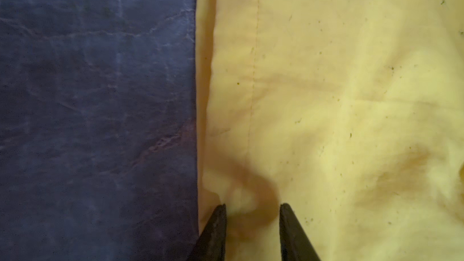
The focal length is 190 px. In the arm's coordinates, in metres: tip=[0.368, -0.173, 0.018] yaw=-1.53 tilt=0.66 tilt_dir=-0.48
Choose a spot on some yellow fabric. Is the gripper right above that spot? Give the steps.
Yellow fabric: pixel (362, 98)
Spot straight below the gripper: (251, 216)
Error right in the image ≈ 0.065 m
Error up in the image ≈ 0.055 m
Image right, in the arm's axes = (cos(yaw), sin(yaw)) = (cos(-1.53), sin(-1.53)) = (0.041, -0.999)
Image up, in the arm's axes = (-sin(yaw), cos(yaw)) = (0.999, 0.041)
Move = error right × image right + error up × image up = 0.065 × (0.041, -0.999) + 0.055 × (0.999, 0.041) = (0.058, -0.063) m
Goal = tip + move = (0.368, -0.173) + (0.058, -0.063) = (0.426, -0.236) m
Length of the move = √(0.058² + (-0.063)²) = 0.086 m
Lined up (within 0.02 m)? 0.086 ≥ 0.02, so no
